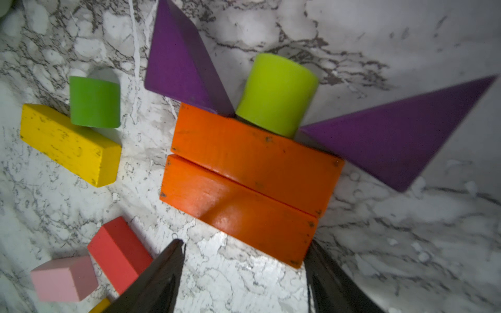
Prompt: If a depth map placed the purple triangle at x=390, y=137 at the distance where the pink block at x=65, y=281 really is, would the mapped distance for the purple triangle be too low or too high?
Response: too high

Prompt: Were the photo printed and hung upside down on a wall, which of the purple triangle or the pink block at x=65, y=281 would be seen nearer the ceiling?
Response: the pink block

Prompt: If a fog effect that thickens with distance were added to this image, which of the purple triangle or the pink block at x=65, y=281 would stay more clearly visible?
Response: the purple triangle

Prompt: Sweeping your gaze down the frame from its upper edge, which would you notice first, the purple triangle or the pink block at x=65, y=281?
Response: the purple triangle

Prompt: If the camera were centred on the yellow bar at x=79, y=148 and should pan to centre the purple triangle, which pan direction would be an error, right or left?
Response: left

